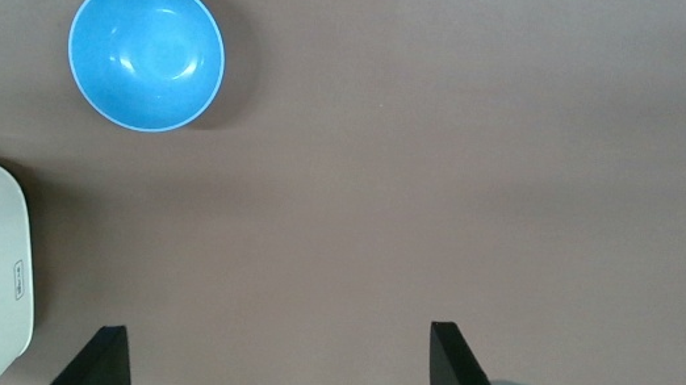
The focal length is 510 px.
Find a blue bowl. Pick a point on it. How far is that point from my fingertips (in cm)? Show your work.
Where the fingertips would meet: pixel (282, 333), depth ≈ 16.4 cm
Blue bowl: pixel (145, 46), depth ≈ 48.3 cm
Ahead = object depth − fingertip depth = 48.3 − 16.4 = 31.9 cm
Right of the fingertips ≈ -15.0 cm
Down from the fingertips ≈ -15.2 cm
Total distance = √(ahead² + right² + down²) = √(31.9² + (-15.0)² + (-15.2)²) = 38.4 cm
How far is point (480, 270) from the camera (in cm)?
55.4
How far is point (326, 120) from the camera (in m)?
0.51
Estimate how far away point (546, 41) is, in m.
0.50
